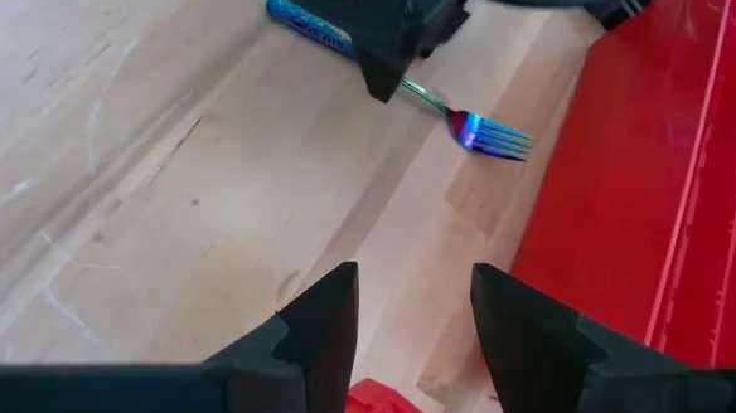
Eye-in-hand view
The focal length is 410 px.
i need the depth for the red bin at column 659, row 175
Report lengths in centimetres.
Maybe 19.6 cm.
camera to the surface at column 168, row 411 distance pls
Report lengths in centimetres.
Looks like 3.4 cm.
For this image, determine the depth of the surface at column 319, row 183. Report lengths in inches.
About 8.7 in.
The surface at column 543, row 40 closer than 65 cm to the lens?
yes
